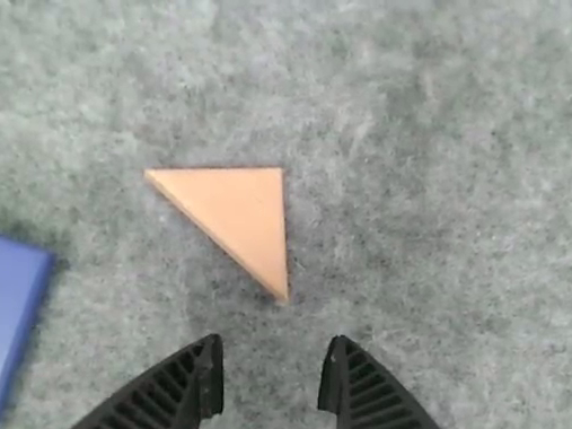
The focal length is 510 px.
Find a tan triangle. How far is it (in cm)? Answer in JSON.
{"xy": [236, 220], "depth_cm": 12.7}
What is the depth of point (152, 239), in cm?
13.3
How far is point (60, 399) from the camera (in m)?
0.13
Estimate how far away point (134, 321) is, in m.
0.13
